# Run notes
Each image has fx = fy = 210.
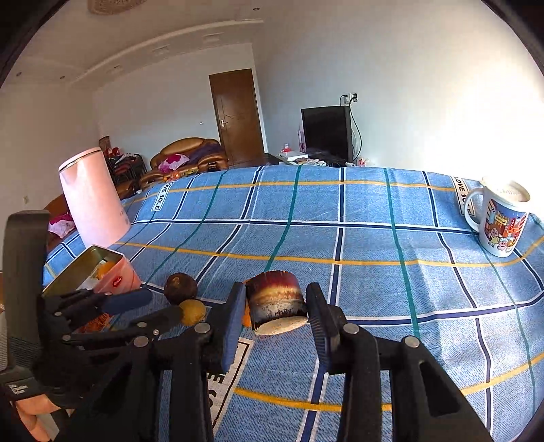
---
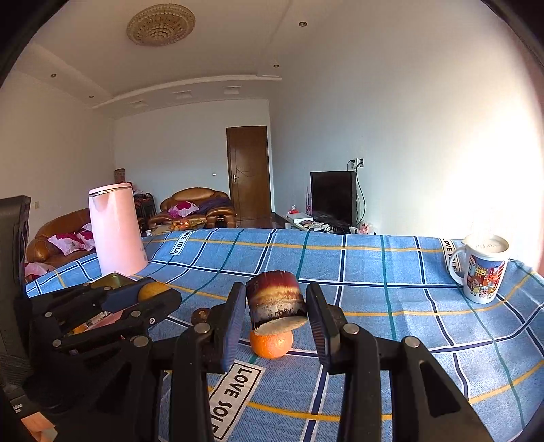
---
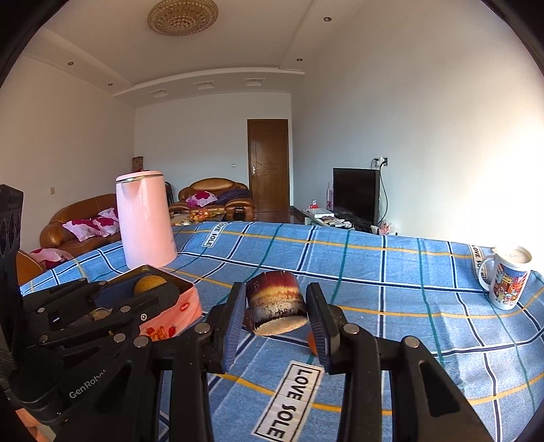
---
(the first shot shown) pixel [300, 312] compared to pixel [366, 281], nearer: pixel [300, 312]
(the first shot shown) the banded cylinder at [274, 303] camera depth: 11 centimetres
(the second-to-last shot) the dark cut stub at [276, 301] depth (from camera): 11 centimetres
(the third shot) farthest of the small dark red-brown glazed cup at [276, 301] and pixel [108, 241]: pixel [108, 241]
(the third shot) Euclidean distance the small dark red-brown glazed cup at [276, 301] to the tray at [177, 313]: 18 centimetres
